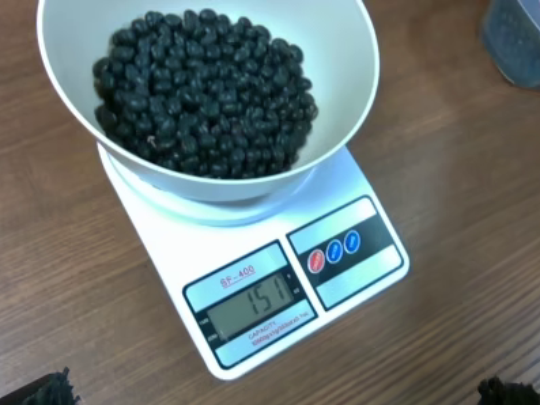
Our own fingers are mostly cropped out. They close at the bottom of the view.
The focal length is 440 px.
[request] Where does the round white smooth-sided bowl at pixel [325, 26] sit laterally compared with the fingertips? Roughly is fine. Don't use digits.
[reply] right by two centimetres
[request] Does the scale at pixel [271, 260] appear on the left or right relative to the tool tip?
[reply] left
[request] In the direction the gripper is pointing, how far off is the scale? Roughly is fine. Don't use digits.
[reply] seventeen centimetres
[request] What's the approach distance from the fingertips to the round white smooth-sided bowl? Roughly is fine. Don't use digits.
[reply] twenty-three centimetres
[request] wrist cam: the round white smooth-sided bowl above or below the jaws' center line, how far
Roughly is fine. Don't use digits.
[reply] up by seven centimetres
